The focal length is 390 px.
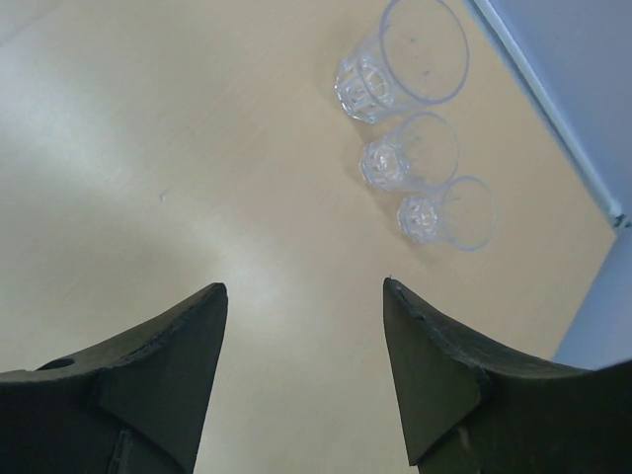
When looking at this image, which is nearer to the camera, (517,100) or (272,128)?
(272,128)

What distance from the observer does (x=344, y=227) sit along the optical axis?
1.178 feet

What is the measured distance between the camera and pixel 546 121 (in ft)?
1.57

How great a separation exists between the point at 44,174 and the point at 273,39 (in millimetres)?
206

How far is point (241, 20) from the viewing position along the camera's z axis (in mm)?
320

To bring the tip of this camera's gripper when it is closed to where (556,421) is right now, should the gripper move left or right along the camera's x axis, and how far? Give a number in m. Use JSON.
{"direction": "right", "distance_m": 0.034}

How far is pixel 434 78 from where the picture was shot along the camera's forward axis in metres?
0.40

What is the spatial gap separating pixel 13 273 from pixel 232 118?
191 millimetres

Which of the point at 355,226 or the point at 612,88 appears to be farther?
the point at 612,88

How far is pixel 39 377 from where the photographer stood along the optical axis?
61mm

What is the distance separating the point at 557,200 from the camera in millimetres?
480

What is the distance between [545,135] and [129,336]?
1.711 feet

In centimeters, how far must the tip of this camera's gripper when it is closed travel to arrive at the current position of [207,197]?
18.8

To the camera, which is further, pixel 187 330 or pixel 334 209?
pixel 334 209

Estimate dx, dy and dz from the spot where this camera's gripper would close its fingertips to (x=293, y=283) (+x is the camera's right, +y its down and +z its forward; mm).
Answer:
(-16, 19, 191)

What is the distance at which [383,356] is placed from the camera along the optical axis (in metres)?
0.38

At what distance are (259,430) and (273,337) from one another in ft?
0.26

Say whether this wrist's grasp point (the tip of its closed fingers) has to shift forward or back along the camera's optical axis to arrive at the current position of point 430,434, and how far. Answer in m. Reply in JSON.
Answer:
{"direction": "back", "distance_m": 0.060}

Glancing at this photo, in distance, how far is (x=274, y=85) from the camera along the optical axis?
0.33 meters

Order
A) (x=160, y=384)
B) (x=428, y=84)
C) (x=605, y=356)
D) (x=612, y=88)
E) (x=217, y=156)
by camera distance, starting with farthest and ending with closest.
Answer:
(x=605, y=356)
(x=612, y=88)
(x=428, y=84)
(x=217, y=156)
(x=160, y=384)

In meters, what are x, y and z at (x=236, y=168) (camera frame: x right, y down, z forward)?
(-0.066, -0.059, 0.319)

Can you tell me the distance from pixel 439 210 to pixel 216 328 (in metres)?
0.32

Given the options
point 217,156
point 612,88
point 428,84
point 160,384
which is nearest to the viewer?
point 160,384

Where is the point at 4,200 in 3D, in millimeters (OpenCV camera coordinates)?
(-208, -26, 256)

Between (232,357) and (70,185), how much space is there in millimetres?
177

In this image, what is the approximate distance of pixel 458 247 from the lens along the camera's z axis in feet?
1.36

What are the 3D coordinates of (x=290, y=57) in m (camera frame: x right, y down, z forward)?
(-0.023, -0.158, 0.338)
